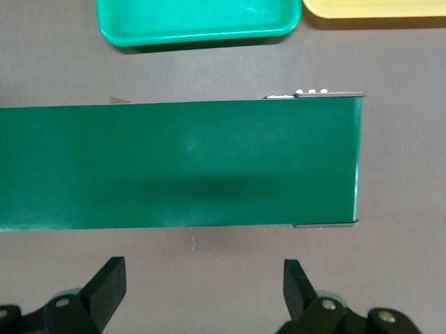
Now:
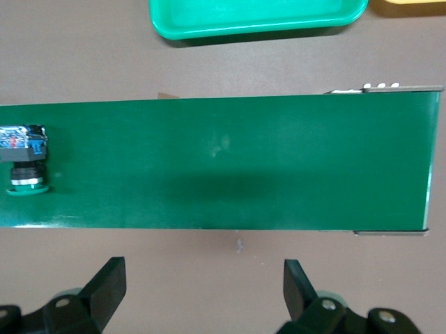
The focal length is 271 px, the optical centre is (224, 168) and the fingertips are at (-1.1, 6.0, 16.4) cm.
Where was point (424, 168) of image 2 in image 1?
[351, 166]
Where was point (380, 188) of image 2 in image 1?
[315, 184]
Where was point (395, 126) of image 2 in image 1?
[325, 128]
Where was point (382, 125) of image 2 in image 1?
[313, 127]
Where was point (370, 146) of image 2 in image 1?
[304, 146]
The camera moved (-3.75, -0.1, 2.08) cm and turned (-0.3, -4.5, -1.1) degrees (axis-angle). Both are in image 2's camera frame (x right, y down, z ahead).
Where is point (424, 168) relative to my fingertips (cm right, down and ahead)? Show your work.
Match in image 1: (351, 166)
Lens distortion: small
Corrected for the turn = (351, 166) rotated by (0.3, 4.5, 1.1) degrees = (378, 167)
Shift in x = 378 - 424 = -46 px
Pixels from centre = 378 - 224 = 154 px
Depth = (focal length * move right - pixels from centre * move ahead) / shift = (271 * (-3.75) - 154 * 2.08) / (-46) = (-1016.25 - 320.32) / (-46) = -1336.57 / (-46) = 29.1 cm
Right of the camera: about 21.7 cm
Down from the camera: about 0.0 cm
Offset = (right, down, depth) - fingertips = (21.7, 0.0, 29.1) - (-1.1, 6.0, 16.4) = (22.8, -6.0, 12.7) cm
If I closed now, would that point be between the fingertips? no
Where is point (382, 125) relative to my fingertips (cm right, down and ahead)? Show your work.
Match in image 1: (313, 127)
Lens distortion: small
Corrected for the turn = (313, 127) rotated by (0.3, 4.5, 1.1) degrees = (338, 126)
Shift in x = 338 - 382 = -44 px
Pixels from centre = 338 - 224 = 114 px
Depth = (focal length * move right - pixels from centre * move ahead) / shift = (271 * (-3.75) - 114 * 2.08) / (-44) = (-1016.25 - 237.12) / (-44) = -1253.37 / (-44) = 28.5 cm
Right of the camera = (x - centre x) * depth / focal length = (382 - 224) * 28.5 / 271 = 16.6 cm
Down from the camera = (y - centre y) * depth / focal length = (125 - 168) * 28.5 / 271 = -4.5 cm
Offset = (right, down, depth) - fingertips = (16.6, -4.5, 28.5) - (-1.1, 6.0, 16.4) = (17.7, -10.5, 12.1) cm
If I closed now, would that point be between the fingertips? no
